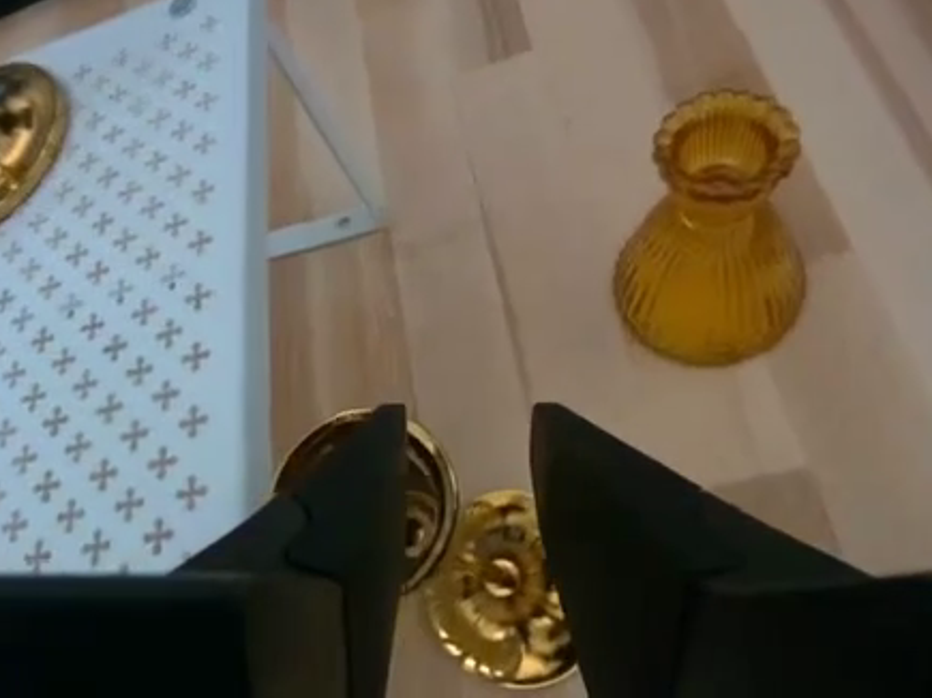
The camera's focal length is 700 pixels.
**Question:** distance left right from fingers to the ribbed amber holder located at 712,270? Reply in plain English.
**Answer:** 9.7 centimetres right to line up with the ribbed amber holder located at 712,270.

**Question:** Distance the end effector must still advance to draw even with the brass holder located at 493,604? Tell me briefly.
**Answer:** Something like 11.0 centimetres.

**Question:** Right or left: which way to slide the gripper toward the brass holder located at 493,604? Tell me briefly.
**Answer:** Should be right.

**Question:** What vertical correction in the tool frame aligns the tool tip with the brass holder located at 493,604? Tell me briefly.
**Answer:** About 13.3 centimetres down.

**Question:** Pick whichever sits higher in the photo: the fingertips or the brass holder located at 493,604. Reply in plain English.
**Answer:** The fingertips are higher in the photo.

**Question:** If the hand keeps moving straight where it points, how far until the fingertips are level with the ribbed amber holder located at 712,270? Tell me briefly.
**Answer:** 14.2 centimetres from the fingertips.

